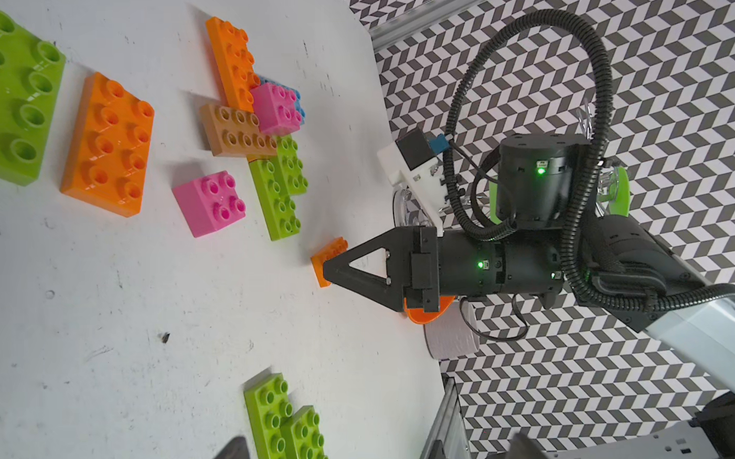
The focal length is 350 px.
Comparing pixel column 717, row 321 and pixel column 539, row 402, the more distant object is pixel column 539, row 402.
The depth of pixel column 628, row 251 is 274 mm.
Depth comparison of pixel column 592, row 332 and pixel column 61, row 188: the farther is pixel column 592, row 332.
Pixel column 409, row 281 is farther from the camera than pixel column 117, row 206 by 111 mm.
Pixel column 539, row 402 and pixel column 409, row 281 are 622 mm apart.
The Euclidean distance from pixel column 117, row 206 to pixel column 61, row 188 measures 23 mm.
